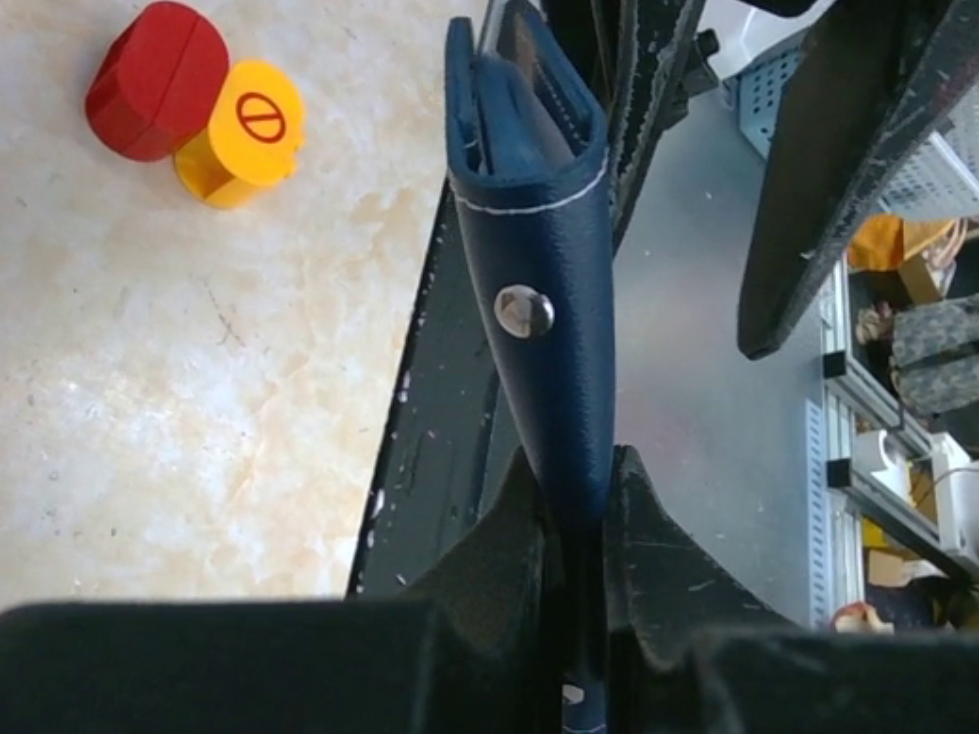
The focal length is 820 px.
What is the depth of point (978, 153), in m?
0.923
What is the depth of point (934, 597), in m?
1.019
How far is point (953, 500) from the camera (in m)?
1.004
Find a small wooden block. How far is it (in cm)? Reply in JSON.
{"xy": [166, 65], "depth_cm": 33.3}
